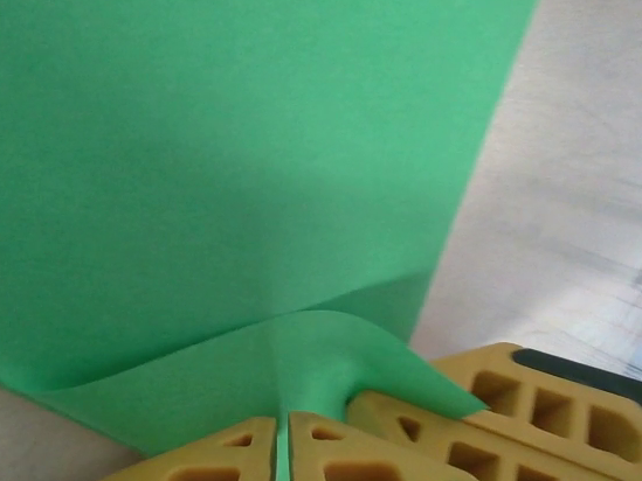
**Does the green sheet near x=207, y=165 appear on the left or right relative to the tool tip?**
left

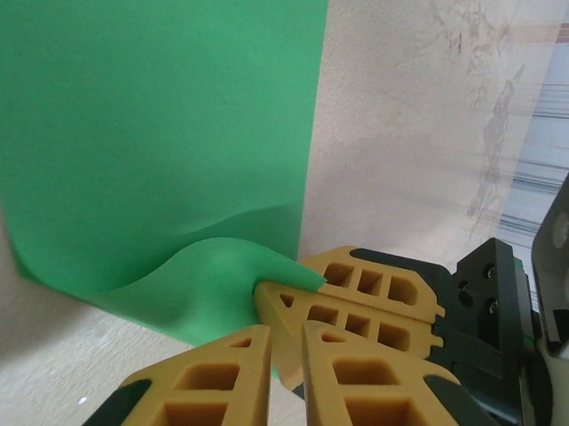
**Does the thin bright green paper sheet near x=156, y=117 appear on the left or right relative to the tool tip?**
left

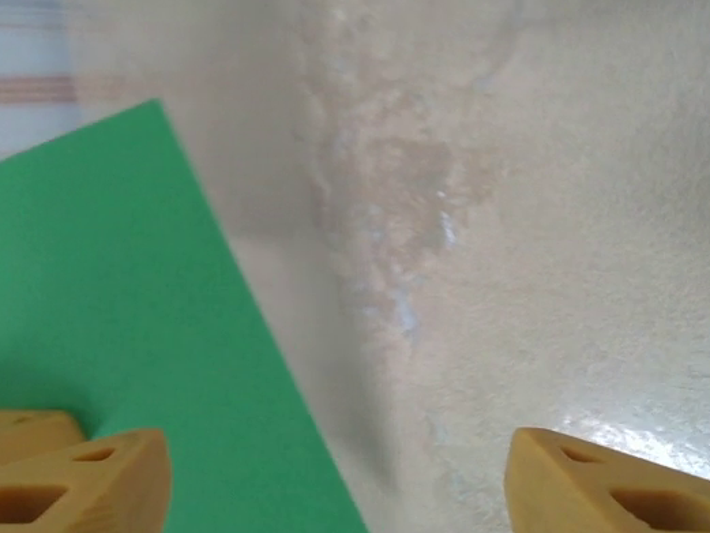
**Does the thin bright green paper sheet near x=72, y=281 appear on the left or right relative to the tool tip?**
left

